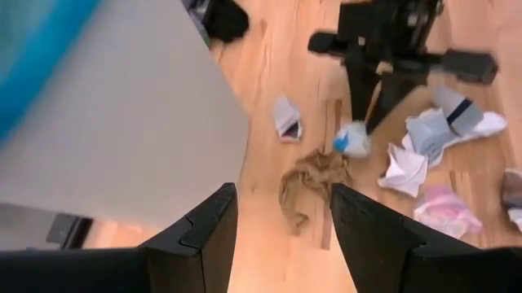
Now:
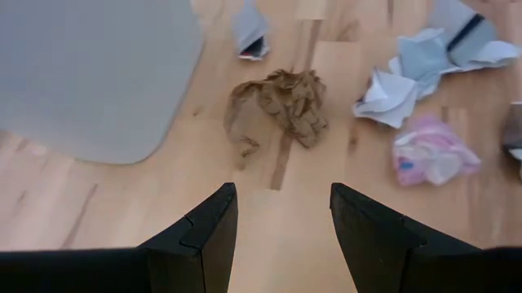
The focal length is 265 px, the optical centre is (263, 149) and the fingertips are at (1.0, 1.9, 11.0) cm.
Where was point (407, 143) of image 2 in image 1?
[424, 212]
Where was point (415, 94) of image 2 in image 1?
[426, 167]
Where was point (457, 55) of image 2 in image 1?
[457, 126]
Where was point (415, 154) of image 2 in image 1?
[431, 221]
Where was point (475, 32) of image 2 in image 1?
[468, 111]
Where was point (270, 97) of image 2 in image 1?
[311, 176]
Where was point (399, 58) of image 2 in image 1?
[409, 136]
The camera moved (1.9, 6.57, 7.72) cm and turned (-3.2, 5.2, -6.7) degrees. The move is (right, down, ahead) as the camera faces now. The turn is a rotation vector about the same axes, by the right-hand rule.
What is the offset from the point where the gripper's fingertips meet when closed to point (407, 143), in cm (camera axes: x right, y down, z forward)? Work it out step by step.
Match in image 1: (424, 212)
Lens distortion: small
With the camera's turn undone = (424, 212) rotated by (3.2, -5.2, 6.7) degrees = (384, 210)
Shift in y = 210 - 143 = 67 px
Pixels from centre = 210 - 149 = 61 px
Depth = (focal length × move down - pixels from centre × move ahead) / shift = (265 × 6.57 - 61 × 7.72) / 67 = (1741.05 - 470.92) / 67 = 1270.13 / 67 = 19.0 cm
Right of the camera ≈ 10.5 cm
Down from the camera ≈ -0.4 cm
From the fingertips = (right, down, depth) - fingertips = (10.5, -0.4, 19.0) - (1.0, 1.9, 11.0) = (9.5, -2.3, 8.0) cm
Is that point where the fingertips would close? no
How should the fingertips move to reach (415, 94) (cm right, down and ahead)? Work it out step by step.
Match in image 1: (426, 167)
Lens distortion: small
With the camera's turn undone = (426, 167) rotated by (3.2, -5.2, 6.7) degrees = (392, 168)
Shift in y = 168 - 94 = 74 px
Pixels from centre = 168 - 149 = 19 px
Depth = (focal length × move down - pixels from centre × move ahead) / shift = (265 × 6.57 - 19 × 7.72) / 74 = (1741.05 - 146.68) / 74 = 1594.37 / 74 = 21.5 cm
Right of the camera ≈ 12.5 cm
Down from the camera ≈ -4.5 cm
From the fingertips = (right, down, depth) - fingertips = (12.5, -4.5, 21.5) - (1.0, 1.9, 11.0) = (11.5, -6.4, 10.5) cm
Is that point where the fingertips would close? no
